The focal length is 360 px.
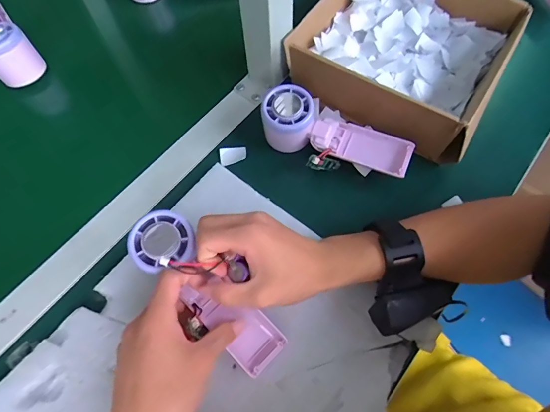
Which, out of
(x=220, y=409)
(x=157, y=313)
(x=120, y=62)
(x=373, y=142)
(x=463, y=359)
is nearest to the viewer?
(x=157, y=313)

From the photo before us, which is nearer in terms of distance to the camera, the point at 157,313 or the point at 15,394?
the point at 157,313

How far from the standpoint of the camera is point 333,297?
13.53 inches

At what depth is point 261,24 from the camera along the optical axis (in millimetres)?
379

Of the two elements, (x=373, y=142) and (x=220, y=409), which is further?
(x=373, y=142)

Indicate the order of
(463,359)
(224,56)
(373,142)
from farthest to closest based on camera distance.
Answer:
1. (224,56)
2. (463,359)
3. (373,142)

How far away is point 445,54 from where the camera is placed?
43.9 centimetres

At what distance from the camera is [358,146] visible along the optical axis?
1.283 ft

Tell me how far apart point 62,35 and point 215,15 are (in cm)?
31.1

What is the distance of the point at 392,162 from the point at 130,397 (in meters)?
0.311

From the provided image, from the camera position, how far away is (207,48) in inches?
24.16

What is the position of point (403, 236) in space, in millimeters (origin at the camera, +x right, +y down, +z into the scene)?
(112, 27, 313)

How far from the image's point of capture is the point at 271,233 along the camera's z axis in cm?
29.4

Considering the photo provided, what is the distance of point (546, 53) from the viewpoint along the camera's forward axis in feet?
1.597

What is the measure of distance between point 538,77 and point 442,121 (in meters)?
0.274

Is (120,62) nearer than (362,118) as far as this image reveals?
No

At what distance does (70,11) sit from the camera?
0.652 m

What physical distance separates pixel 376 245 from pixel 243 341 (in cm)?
14.5

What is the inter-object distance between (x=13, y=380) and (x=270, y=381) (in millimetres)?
222

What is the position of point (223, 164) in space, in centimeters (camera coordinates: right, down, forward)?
(-5.8, -4.7, 41.3)

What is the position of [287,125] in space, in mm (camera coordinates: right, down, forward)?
(13, -83, 374)

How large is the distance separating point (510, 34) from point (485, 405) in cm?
43.1

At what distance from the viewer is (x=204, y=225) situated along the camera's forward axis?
0.303m
